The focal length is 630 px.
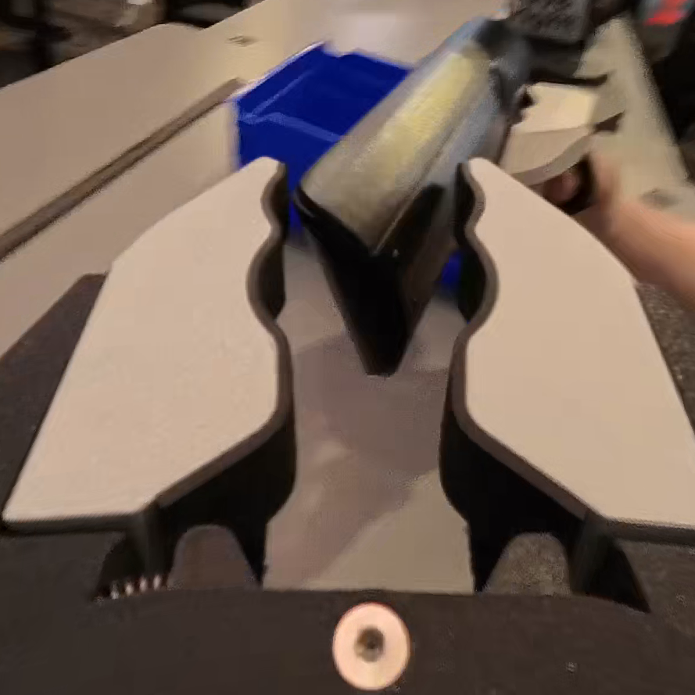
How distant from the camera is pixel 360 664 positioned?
5.9cm

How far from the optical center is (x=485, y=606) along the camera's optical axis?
0.06 metres

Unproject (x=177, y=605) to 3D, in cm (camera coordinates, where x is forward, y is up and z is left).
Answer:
(5.8, -1.9, 1.4)

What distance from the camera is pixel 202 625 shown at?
5.7 cm

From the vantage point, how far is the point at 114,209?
50.7cm

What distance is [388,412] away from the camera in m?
0.42

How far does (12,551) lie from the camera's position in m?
0.07

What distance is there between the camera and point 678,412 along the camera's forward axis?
7.6 cm

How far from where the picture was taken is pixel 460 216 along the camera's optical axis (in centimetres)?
11.6

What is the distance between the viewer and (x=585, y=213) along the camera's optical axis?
0.33 meters
